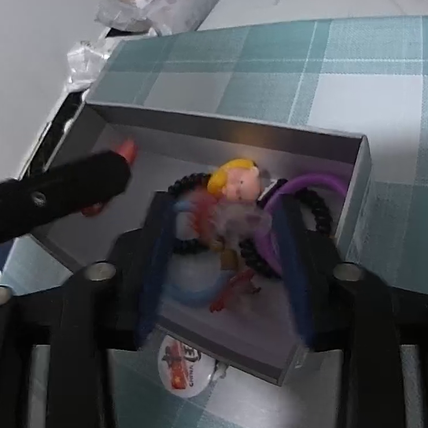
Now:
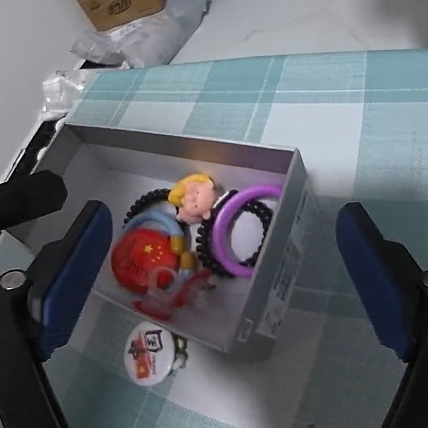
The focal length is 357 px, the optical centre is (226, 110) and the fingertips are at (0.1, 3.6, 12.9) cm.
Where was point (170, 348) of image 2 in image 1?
[210, 358]
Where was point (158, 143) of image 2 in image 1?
[194, 124]
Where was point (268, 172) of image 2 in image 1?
[327, 159]
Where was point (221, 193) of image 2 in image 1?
[267, 182]
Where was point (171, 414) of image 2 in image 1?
[208, 426]
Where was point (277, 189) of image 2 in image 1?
[336, 179]
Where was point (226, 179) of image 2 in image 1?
[273, 166]
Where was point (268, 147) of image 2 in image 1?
[329, 133]
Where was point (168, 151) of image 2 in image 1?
[205, 133]
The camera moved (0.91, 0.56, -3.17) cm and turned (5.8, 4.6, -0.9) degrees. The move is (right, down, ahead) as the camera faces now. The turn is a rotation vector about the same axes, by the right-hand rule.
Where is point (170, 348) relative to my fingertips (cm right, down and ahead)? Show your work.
Match in image 1: (210, 358)
Lens distortion: significant, but it mostly cancels in the depth
Corrected for the turn = (210, 358) rotated by (-5.8, -4.6, 0.9) degrees = (174, 418)
Disparity in y = 418 - 348 = 70 px
Pixels from centre = 418 - 110 = 308 px
Depth = (focal length · move down - pixels from centre · move ahead) / disparity = (357 · 0.56 - 308 · (-3.17)) / 70 = (199.92 - (-976.36)) / 70 = 1176.28 / 70 = 16.8 cm
Right of the camera ≈ -3.2 cm
Down from the camera ≈ 13.4 cm
From the fingertips = (right, down, depth) - fingertips = (-3.2, 13.4, 16.8) - (0.1, 3.6, 12.9) = (-3.3, 9.8, 3.9) cm
Would closing now pinch that exact spot? no
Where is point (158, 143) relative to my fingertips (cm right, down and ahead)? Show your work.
Match in image 1: (194, 124)
Lens distortion: small
Corrected for the turn = (194, 124) rotated by (-5.8, -4.6, 0.9) degrees = (164, 160)
Disparity in y = 160 - 143 = 17 px
Pixels from centre = 160 - 110 = 50 px
Depth = (focal length · move down - pixels from centre · move ahead) / disparity = (357 · 0.56 - 50 · (-3.17)) / 17 = (199.92 - (-158.5)) / 17 = 358.42 / 17 = 21.1 cm
Right of the camera = (x - centre x) · depth / focal length = (158 - 226) · 21.1 / 357 = -4.0 cm
Down from the camera = (y - centre y) · depth / focal length = (143 - 110) · 21.1 / 357 = 2.0 cm
From the fingertips = (right, down, depth) - fingertips = (-4.0, 2.0, 21.1) - (0.1, 3.6, 12.9) = (-4.1, -1.6, 8.2) cm
Would closing now pinch that exact spot? no
